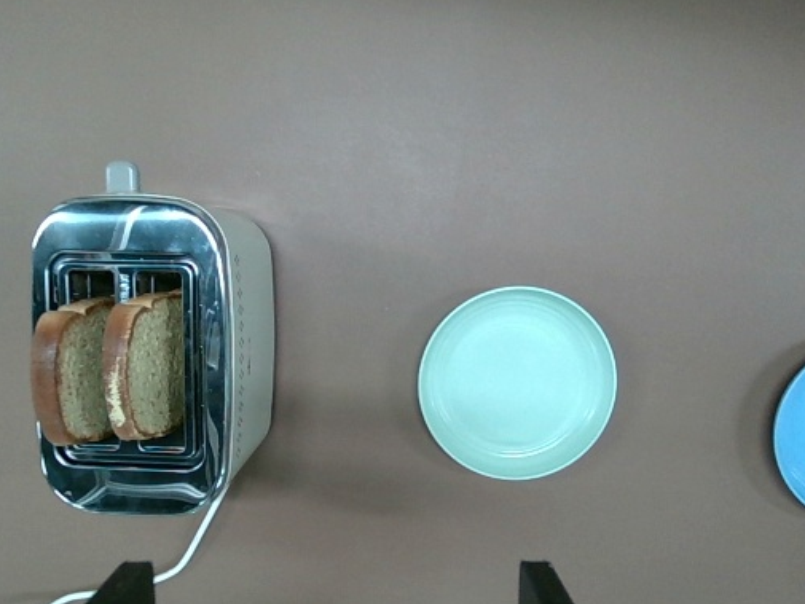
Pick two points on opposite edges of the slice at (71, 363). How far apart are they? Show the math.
Actual span ≈ 10.2 cm
Edge pixels: (70, 444), (72, 303)
Span in pixels = √((72 - 70)² + (444 - 303)²) = 141 px
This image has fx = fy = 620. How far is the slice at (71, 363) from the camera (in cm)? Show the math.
Distance = focal length × actual span / span in pixels = 620 × 10.2 / 141 = 44.9 cm
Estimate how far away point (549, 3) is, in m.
0.593
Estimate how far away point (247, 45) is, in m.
0.608
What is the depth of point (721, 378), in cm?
63.4
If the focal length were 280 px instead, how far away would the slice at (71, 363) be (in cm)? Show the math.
Distance = focal length × actual span / span in pixels = 280 × 10.2 / 141 = 20.3 cm
